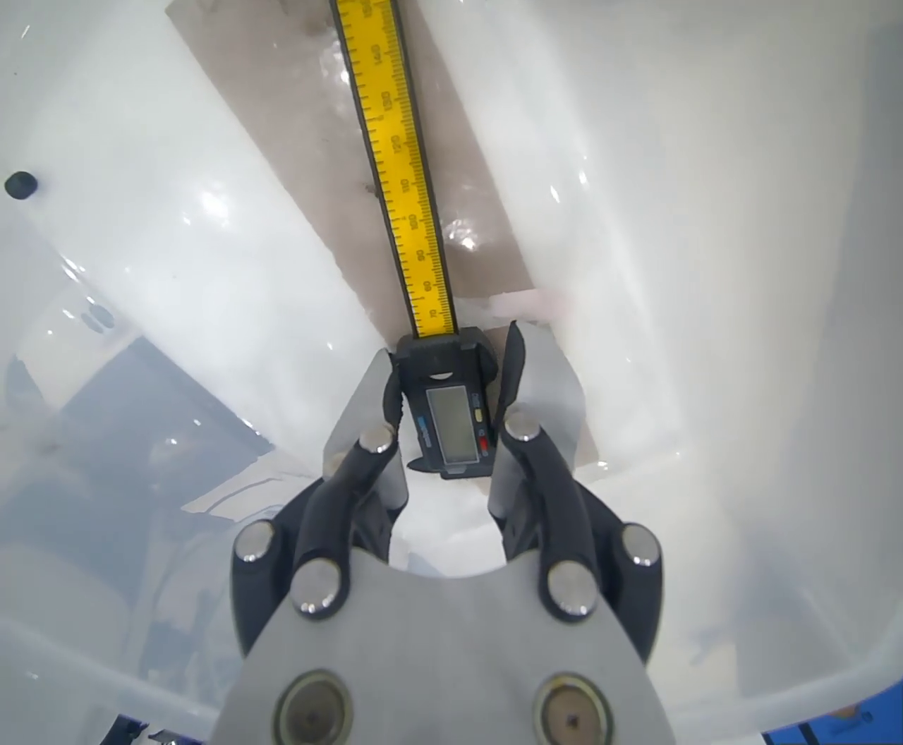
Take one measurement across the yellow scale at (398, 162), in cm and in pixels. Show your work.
Actual size: about 1.5 cm
Opposite edges: (373, 170), (425, 160)
Size in pixels = sqrt((425 - 373)^2 + (170 - 160)^2) = 53 px
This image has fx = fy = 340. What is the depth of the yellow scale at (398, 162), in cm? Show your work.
Distance from the camera = focal length * actual size / size in pixels = 340 * 1.5 / 53 = 9.6 cm
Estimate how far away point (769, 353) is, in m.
0.136
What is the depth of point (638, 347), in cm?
13.3
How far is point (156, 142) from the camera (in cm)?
9.4
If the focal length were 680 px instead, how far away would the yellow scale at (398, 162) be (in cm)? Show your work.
Distance from the camera = focal length * actual size / size in pixels = 680 * 1.5 / 53 = 19.2 cm
